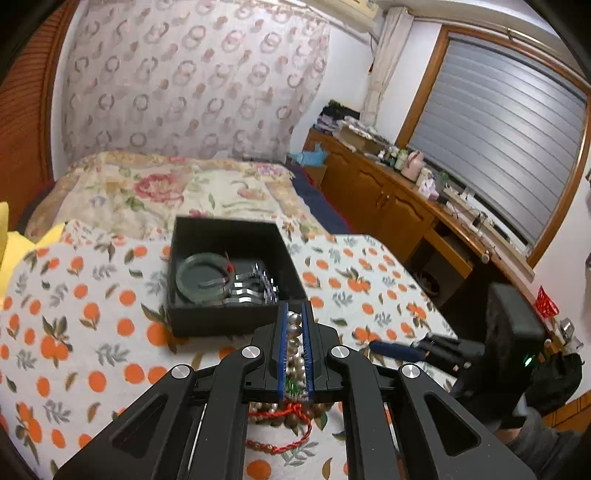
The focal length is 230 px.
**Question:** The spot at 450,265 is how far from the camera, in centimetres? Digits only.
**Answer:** 140.2

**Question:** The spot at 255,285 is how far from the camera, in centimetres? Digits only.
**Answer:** 26.5

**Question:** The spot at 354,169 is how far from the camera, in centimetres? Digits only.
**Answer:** 165.8

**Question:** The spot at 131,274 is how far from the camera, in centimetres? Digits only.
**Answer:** 21.8

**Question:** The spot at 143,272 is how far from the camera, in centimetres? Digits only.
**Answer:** 22.8

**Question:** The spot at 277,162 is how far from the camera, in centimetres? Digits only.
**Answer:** 206.5

